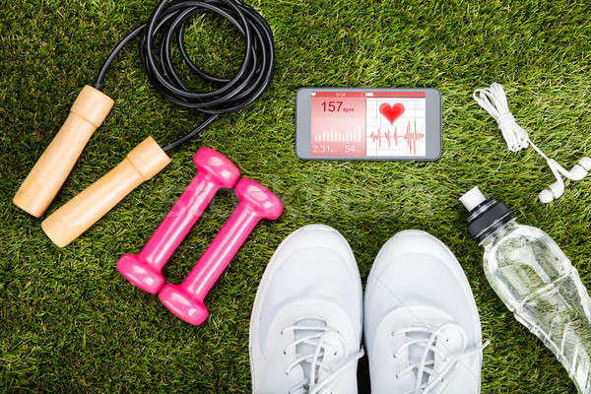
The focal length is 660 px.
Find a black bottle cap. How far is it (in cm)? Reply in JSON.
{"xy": [484, 214], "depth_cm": 60.2}
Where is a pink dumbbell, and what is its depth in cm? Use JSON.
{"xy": [221, 251], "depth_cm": 60.8}
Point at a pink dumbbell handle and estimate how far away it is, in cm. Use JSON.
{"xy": [178, 221], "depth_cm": 60.5}
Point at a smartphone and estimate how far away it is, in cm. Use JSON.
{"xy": [368, 123], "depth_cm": 64.9}
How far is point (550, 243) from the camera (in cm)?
63.9
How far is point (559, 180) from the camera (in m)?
0.63
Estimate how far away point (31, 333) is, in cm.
65.6
